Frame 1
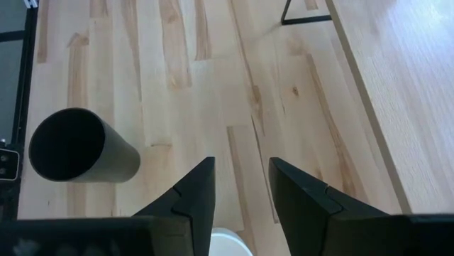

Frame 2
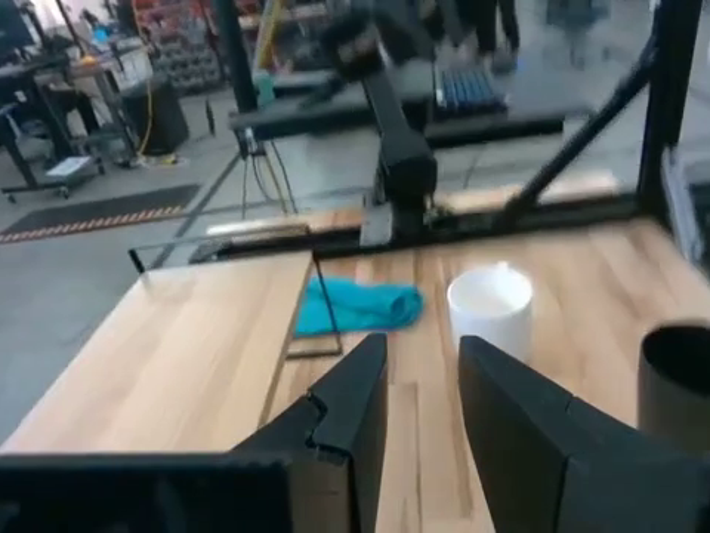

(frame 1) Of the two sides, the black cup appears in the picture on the left.
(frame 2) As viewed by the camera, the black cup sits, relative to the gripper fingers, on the right.
